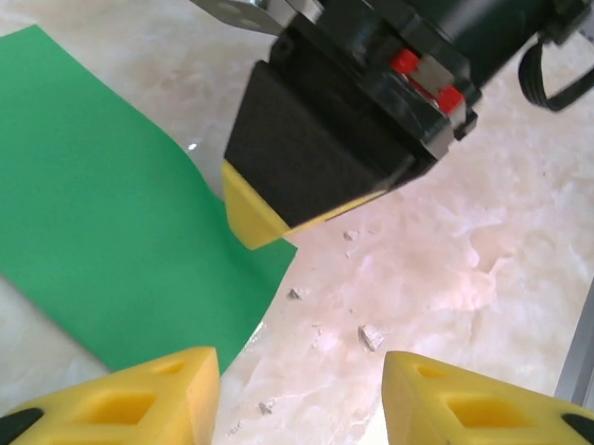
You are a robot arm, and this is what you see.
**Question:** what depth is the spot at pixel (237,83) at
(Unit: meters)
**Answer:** The camera is 0.261 m from the spot at pixel (237,83).

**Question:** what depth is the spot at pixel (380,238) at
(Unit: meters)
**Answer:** The camera is 0.244 m from the spot at pixel (380,238).

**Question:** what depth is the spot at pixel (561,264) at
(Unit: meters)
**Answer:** The camera is 0.286 m from the spot at pixel (561,264).

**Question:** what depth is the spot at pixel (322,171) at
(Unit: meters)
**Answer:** The camera is 0.130 m from the spot at pixel (322,171).

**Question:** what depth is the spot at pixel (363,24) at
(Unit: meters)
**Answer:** The camera is 0.109 m from the spot at pixel (363,24).

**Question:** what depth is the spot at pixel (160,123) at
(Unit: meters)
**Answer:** The camera is 0.230 m from the spot at pixel (160,123).

